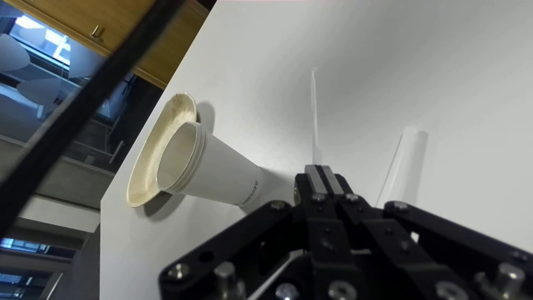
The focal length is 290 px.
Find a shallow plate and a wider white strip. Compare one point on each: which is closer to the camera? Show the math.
Shallow plate: at (143, 177), depth ≈ 62.0 cm
Wider white strip: at (406, 164), depth ≈ 21.6 cm
Comparison: 21.6 < 62.0
Answer: wider white strip
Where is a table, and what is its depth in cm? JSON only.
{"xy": [470, 62], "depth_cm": 21.2}
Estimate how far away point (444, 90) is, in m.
0.218
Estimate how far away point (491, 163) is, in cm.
17.7
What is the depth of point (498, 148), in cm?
17.7
